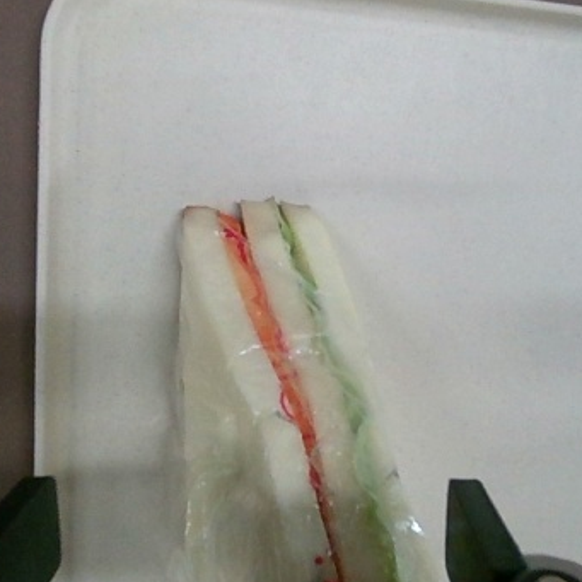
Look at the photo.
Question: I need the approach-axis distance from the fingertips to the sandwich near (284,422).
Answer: 24 millimeters

